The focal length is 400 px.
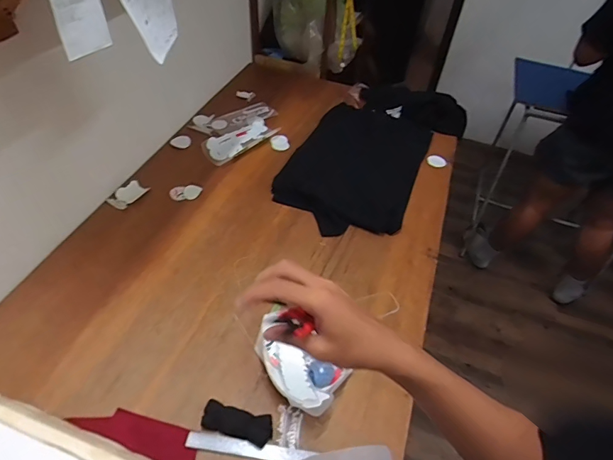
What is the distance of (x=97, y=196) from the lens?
110.6cm

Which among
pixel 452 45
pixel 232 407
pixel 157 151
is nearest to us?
pixel 232 407

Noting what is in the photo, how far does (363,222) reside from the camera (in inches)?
43.79

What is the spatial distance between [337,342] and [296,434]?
47.8 centimetres

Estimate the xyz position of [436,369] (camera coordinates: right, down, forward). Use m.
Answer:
(0.122, 0.130, 0.378)

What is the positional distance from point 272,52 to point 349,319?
163.8 centimetres

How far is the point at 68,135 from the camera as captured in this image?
39.85 inches

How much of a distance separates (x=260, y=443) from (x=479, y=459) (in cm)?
44.9

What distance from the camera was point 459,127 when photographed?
145.7 cm

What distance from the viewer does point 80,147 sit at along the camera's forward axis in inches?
41.22

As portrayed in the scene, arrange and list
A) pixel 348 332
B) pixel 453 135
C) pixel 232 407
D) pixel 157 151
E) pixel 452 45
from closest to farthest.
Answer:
1. pixel 348 332
2. pixel 232 407
3. pixel 157 151
4. pixel 453 135
5. pixel 452 45

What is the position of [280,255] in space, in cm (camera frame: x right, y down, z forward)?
(-6.6, 6.7, 104.0)

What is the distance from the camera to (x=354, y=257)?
3.427 feet

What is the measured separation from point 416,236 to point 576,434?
1.433 meters

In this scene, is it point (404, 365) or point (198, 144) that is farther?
point (198, 144)

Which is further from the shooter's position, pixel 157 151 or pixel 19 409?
pixel 157 151

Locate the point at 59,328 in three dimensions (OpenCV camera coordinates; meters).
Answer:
(-0.530, 0.211, 0.861)

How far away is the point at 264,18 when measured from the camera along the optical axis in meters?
1.696

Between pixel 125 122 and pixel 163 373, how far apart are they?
2.412 ft

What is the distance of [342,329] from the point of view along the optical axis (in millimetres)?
359

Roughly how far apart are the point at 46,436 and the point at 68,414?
17.9 cm

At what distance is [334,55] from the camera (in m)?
1.638

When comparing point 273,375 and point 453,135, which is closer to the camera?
point 273,375
